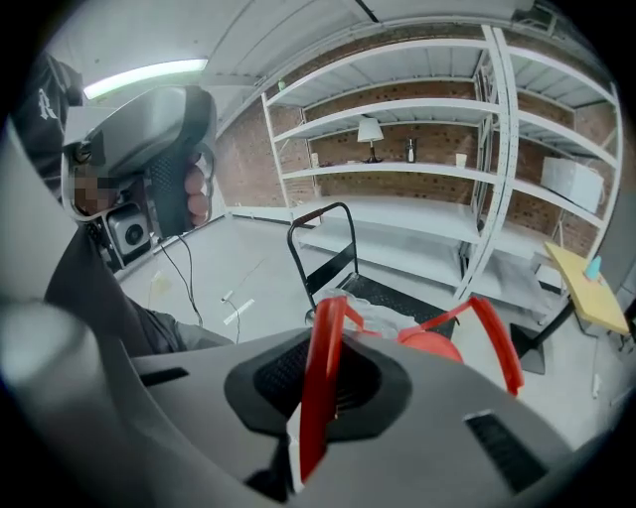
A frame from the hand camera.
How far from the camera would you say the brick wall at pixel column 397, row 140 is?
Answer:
122.8cm
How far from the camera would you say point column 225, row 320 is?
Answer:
123.2cm
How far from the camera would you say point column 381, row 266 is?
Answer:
161.7cm
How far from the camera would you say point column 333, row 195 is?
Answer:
200.2cm
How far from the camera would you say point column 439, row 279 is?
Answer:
108.8cm
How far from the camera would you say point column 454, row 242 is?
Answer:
134.5cm
